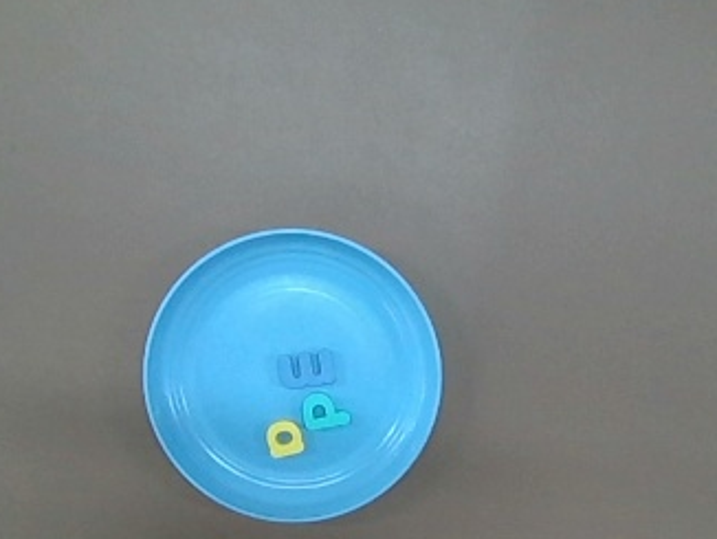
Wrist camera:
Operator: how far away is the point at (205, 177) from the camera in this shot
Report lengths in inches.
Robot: 22.8 in.
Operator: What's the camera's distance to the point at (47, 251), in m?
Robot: 0.576 m.
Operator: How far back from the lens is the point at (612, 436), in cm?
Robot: 60.0 cm.
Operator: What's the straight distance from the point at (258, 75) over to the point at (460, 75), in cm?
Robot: 13.4 cm.
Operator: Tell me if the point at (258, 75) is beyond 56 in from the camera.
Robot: No.
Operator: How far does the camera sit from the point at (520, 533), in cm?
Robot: 59.9 cm.
